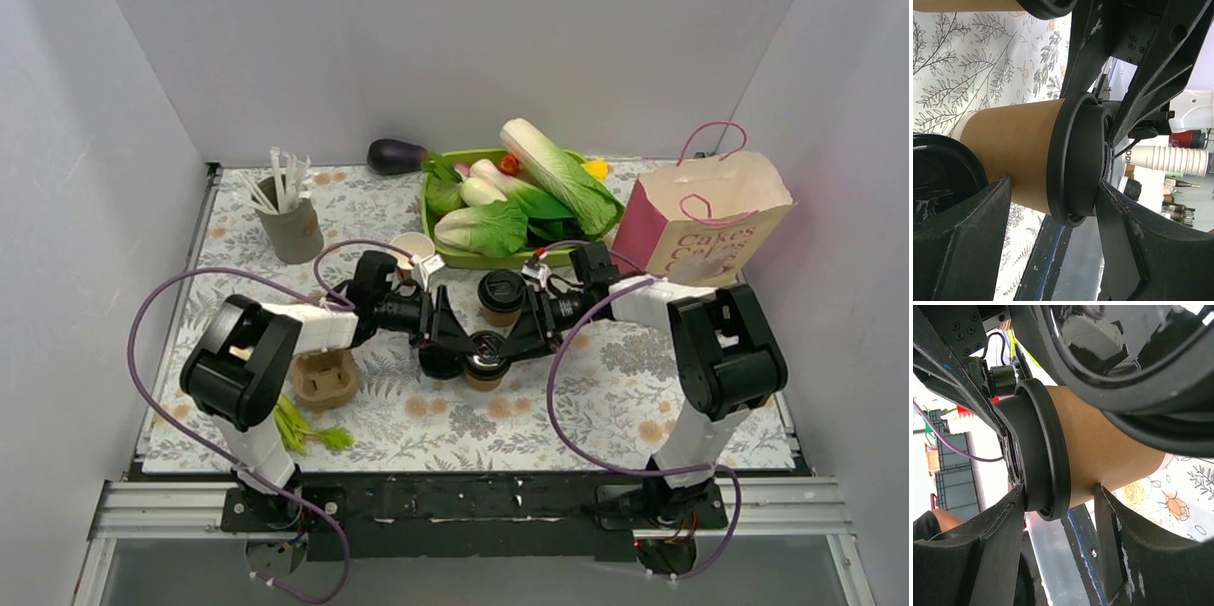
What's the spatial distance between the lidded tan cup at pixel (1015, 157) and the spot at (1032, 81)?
roughly 150 millimetres
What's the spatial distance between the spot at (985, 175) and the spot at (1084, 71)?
roughly 109 millimetres
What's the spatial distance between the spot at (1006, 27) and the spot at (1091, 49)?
roughly 88 millimetres
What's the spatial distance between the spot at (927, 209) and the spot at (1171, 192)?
roughly 2783 millimetres
